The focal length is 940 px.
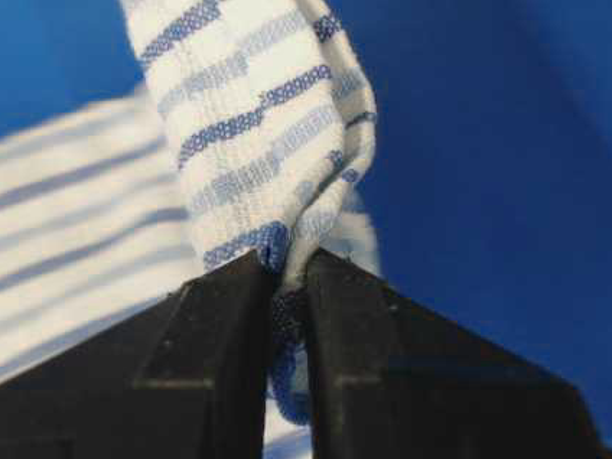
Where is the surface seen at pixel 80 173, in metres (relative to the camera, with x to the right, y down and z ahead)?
(-0.072, -0.018, 0.297)

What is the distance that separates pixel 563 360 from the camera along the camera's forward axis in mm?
260

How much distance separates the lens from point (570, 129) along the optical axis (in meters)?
0.287

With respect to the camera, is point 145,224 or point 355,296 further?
point 145,224

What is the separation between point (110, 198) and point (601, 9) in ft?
0.548

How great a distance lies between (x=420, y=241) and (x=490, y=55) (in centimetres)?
6.8

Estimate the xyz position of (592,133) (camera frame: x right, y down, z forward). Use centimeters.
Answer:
(8.7, -2.9, 28.5)

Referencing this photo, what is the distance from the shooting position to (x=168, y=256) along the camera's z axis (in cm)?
28.2

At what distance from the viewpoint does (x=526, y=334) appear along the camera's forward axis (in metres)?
0.264

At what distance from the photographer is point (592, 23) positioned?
0.301 m

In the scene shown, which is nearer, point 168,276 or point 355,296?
point 355,296

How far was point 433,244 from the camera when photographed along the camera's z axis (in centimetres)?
27.7

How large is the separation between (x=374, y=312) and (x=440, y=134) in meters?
0.190

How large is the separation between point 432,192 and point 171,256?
0.081 m

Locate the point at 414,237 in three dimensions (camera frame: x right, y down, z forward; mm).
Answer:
(32, 2, 279)

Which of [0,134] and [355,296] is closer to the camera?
[355,296]

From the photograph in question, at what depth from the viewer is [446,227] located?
0.279m

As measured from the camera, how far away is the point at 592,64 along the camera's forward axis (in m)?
0.295

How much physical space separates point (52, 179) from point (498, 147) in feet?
0.458

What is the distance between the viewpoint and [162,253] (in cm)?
28.2

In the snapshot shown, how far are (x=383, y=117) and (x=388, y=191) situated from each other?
0.085 ft
